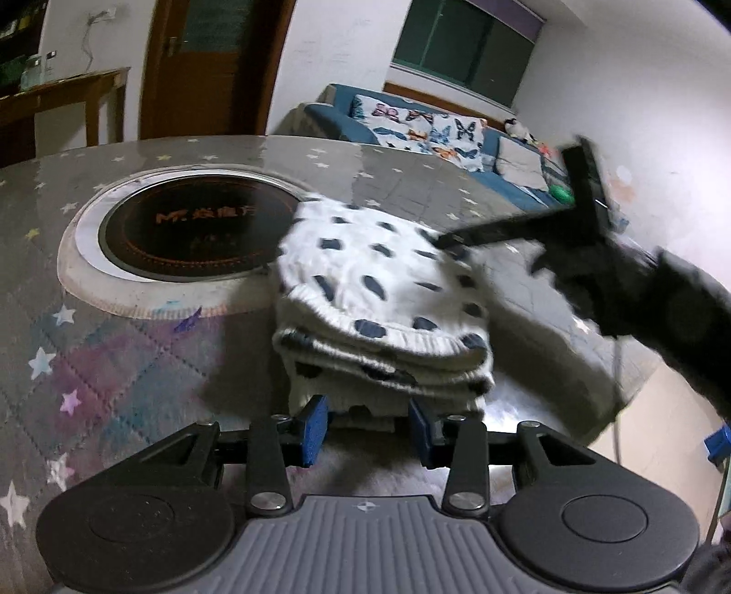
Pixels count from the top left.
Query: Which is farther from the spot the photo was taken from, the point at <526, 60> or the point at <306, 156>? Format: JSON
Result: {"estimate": "point at <526, 60>"}
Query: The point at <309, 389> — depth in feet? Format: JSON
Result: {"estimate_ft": 0.5}
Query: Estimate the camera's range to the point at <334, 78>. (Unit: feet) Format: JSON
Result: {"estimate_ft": 6.1}
